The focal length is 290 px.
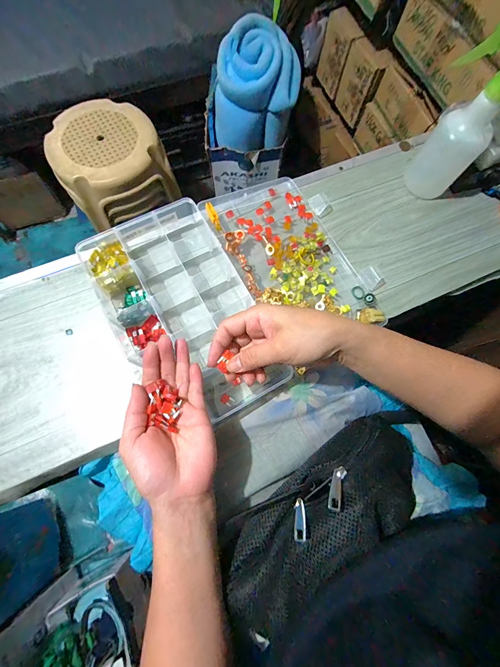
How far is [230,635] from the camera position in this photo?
0.264 meters

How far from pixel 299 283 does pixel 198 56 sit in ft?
3.674

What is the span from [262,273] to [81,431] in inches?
12.35

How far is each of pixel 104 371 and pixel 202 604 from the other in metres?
0.270

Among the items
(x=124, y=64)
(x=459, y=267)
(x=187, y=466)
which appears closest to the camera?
(x=187, y=466)

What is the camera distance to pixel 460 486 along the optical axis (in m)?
0.372

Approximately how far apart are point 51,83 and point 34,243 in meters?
0.617

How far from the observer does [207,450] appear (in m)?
0.267

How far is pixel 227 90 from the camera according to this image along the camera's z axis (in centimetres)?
81.3

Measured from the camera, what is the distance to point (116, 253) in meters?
0.381

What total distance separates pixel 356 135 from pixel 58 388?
101.6 centimetres

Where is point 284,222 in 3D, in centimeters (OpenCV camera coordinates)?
(5.1, -16.4, 42.5)

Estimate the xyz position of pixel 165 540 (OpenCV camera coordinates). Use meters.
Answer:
(-0.073, 0.179, 0.247)

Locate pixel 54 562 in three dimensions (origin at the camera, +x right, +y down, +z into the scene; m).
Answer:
(-0.621, 0.728, 0.909)

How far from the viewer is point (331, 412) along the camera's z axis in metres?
0.349

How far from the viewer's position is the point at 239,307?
0.397 meters

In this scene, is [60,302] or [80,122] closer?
[60,302]

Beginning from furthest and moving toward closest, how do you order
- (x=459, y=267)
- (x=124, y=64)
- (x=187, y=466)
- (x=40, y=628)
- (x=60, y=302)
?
(x=124, y=64) > (x=40, y=628) > (x=459, y=267) > (x=60, y=302) > (x=187, y=466)

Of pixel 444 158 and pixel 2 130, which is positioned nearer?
pixel 444 158

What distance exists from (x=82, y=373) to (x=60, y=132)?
822mm

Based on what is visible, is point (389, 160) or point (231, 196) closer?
point (231, 196)

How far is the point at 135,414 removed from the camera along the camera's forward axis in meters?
0.267

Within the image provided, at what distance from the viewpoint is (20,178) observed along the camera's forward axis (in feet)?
3.681
